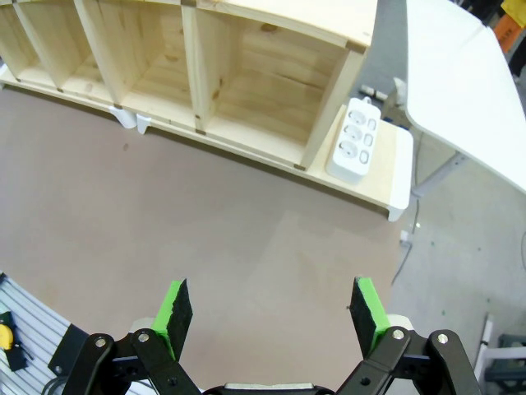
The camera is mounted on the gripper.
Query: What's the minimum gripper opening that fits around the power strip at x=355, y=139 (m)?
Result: Around 0.068 meters, I'd say.
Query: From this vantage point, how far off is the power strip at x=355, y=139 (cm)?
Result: The depth is 52.3 centimeters.
